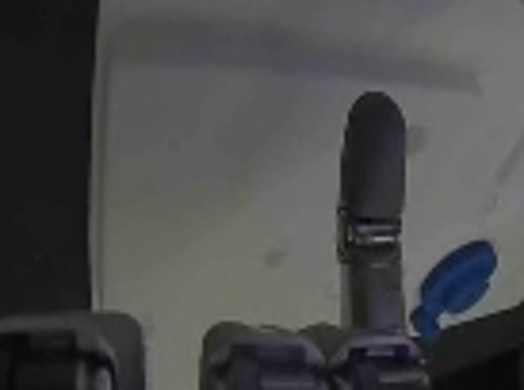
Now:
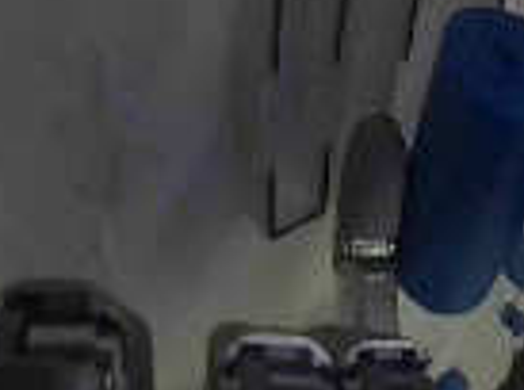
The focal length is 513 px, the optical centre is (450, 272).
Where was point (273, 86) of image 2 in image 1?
out of view
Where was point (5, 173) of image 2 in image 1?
out of view
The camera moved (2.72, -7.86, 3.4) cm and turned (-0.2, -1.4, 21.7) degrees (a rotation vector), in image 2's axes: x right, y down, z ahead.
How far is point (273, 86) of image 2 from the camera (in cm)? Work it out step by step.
Match in image 1: out of view, so can't triangulate
Estimated depth ≈ 10.2 cm
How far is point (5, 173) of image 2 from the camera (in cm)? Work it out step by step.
Match in image 1: out of view, so can't triangulate
Estimated depth ≈ 7.4 cm
